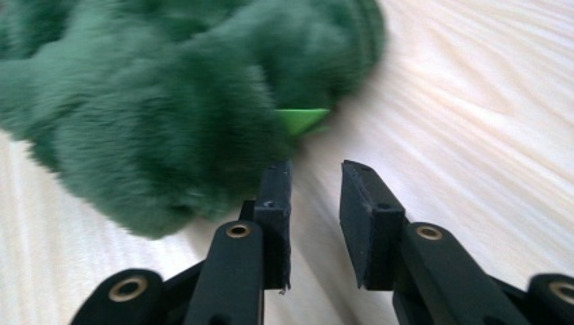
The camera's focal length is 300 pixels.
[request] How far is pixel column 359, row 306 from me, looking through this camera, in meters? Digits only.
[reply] 0.106
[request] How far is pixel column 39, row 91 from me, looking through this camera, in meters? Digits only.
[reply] 0.091
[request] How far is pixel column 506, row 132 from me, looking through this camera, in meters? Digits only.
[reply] 0.132
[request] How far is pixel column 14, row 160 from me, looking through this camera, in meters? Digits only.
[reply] 0.164
